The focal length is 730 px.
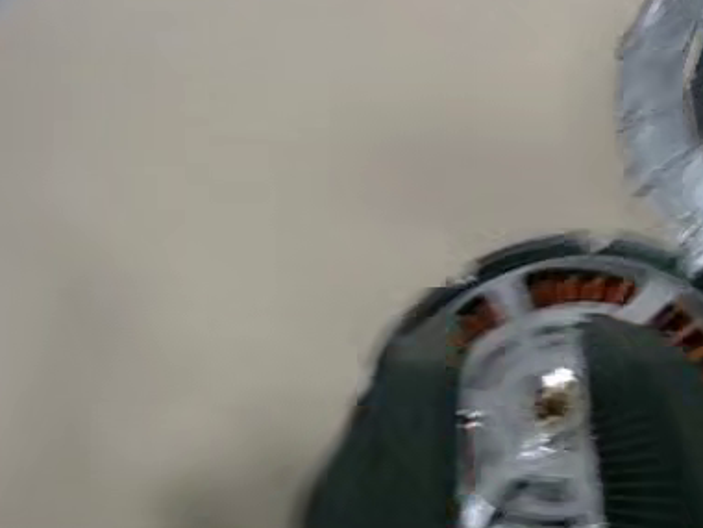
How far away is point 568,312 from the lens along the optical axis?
127mm

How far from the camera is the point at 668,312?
0.121 m

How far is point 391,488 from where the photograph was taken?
6.4cm

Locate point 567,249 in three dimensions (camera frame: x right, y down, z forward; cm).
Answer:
(4.1, -0.3, 13.6)

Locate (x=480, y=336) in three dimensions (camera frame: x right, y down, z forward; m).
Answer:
(0.023, 0.013, 0.128)

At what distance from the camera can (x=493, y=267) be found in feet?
0.445

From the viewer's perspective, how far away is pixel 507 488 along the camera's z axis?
0.382ft

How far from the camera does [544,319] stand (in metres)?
0.127

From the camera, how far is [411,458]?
67 millimetres

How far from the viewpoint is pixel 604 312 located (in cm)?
12.7

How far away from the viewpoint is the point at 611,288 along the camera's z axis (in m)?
0.128
